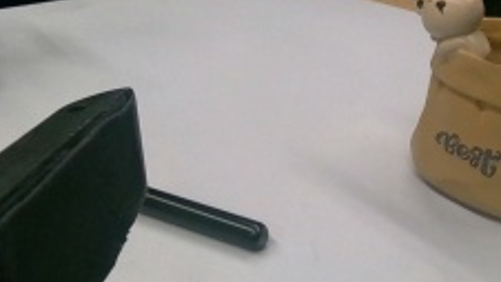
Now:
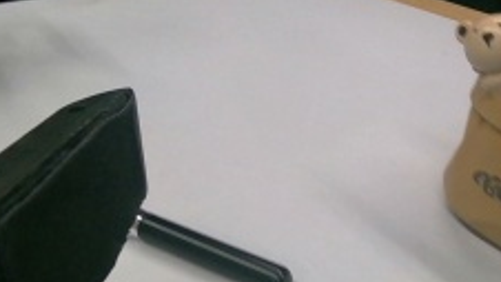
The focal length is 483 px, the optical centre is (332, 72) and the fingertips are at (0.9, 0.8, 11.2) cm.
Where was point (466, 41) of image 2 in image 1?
[423, 11]
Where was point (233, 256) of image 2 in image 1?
[212, 215]
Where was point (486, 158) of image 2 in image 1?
[445, 119]
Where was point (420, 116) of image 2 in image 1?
[392, 98]
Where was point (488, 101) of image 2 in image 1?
[445, 64]
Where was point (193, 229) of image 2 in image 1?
[176, 195]
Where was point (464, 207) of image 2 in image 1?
[429, 169]
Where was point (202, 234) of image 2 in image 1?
[184, 198]
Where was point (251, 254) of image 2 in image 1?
[229, 212]
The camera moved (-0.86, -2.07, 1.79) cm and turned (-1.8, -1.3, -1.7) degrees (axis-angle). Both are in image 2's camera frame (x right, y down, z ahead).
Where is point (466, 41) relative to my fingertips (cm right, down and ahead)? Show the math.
Same point in image 1: (423, 11)
Lens distortion: small
With the camera's turn undone = (423, 11) rotated by (1.8, 1.3, 1.7) degrees = (437, -2)
Shift in y = -2 − 41 = -43 px
Pixels from centre = -2 − 72 = -74 px
Depth = (focal length × move down − pixels from centre × move ahead) ÷ shift = (483 × (-2.07) − (-74) × 1.79) ÷ (-43) = (-999.81 − (-132.46)) ÷ (-43) = -867.35 ÷ (-43) = 20.2 cm
Right of the camera = (x − centre x) × depth ÷ focal length = (466 − 332) × 20.2 ÷ 483 = 5.6 cm
Down from the camera = (y − centre y) × depth ÷ focal length = (41 − 72) × 20.2 ÷ 483 = -1.3 cm
Offset = (right, down, depth) − fingertips = (5.6, -1.3, 20.2) − (0.9, 0.8, 11.2) = (4.7, -2.1, 9.0) cm
Between the fingers? no
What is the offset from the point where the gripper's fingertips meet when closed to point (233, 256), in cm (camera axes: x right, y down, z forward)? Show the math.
Same point in image 1: (212, 215)
Lens distortion: small
With the camera's turn undone = (212, 215) rotated by (1.8, 1.3, 1.7) degrees = (221, 195)
Shift in y = 195 − 256 = -61 px
Pixels from centre = 195 − 72 = 123 px
Depth = (focal length × move down − pixels from centre × move ahead) ÷ shift = (483 × (-2.07) − 123 × 1.79) ÷ (-61) = (-999.81 − 220.17) ÷ (-61) = -1219.98 ÷ (-61) = 20.0 cm
Right of the camera = (x − centre x) × depth ÷ focal length = (233 − 332) × 20.0 ÷ 483 = -4.1 cm
Down from the camera = (y − centre y) × depth ÷ focal length = (256 − 72) × 20.0 ÷ 483 = 7.6 cm
Offset = (right, down, depth) − fingertips = (-4.1, 7.6, 20.0) − (0.9, 0.8, 11.2) = (-5.0, 6.8, 8.8) cm
Between the fingers? no
